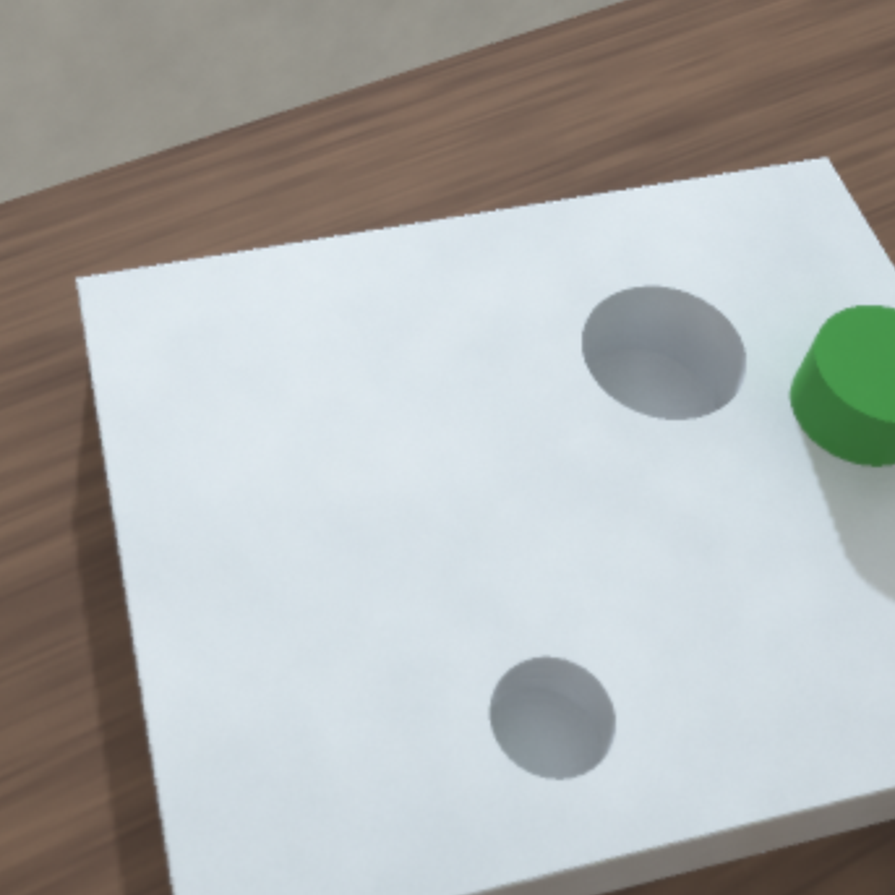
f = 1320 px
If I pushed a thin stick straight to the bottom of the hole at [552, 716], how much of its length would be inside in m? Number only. 0.02
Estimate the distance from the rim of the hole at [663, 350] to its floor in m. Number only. 0.03
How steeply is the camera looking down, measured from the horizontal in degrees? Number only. 58
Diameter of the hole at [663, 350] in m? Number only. 0.04
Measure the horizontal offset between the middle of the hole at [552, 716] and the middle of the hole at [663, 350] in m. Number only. 0.10
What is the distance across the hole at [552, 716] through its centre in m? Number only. 0.03
